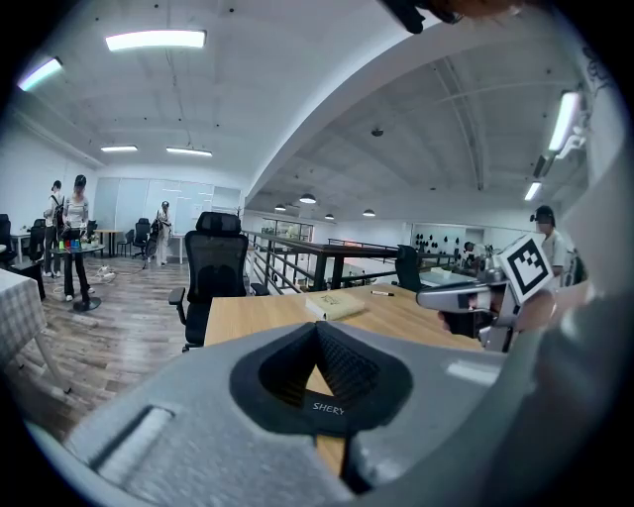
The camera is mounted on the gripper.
How much distance separates the camera from pixel 228,128?
293 cm
How much distance lies between pixel 201,280 and pixel 388,331, point to point?
131 cm
Looking at this photo, what's the depth of pixel 269,156?
237 cm
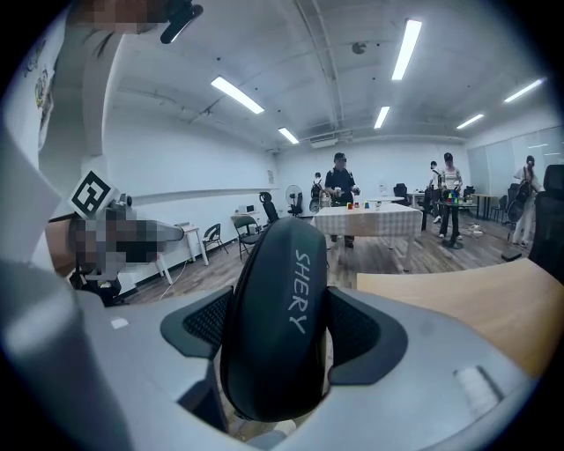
How much distance separates the camera from pixel 184,149?
232 cm
How much distance lies between pixel 239,112 and pixel 168,290, point to point?
403 cm
Looking at this photo, what's the depth of pixel 239,112?
268 cm
